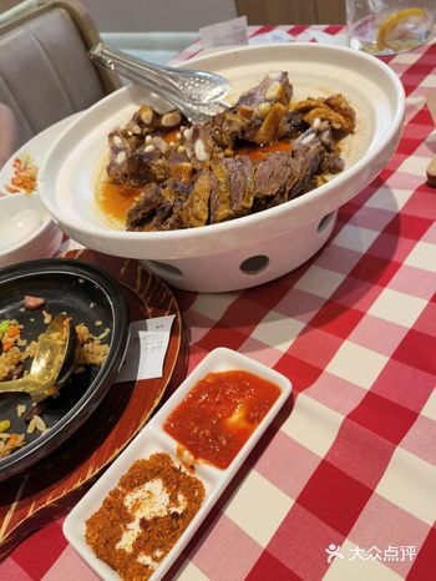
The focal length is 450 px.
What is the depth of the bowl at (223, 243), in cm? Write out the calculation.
Edges: (59, 226), (402, 85)
Real span ≈ 35.7 cm
Span in the image = √((402 - 59)² + (226 - 85)²) = 371 px
Depth = focal length × real span / span in the image = 450 × 35.7 / 371 = 43.3 cm
